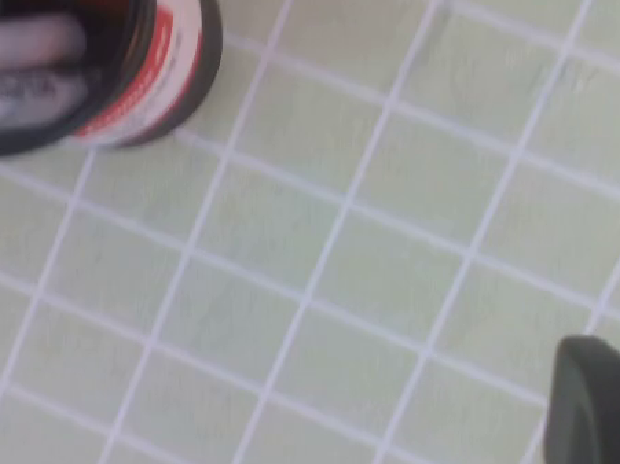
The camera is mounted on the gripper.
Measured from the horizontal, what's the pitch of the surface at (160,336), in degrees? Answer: Roughly 0 deg
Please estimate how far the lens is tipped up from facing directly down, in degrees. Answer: Roughly 8 deg
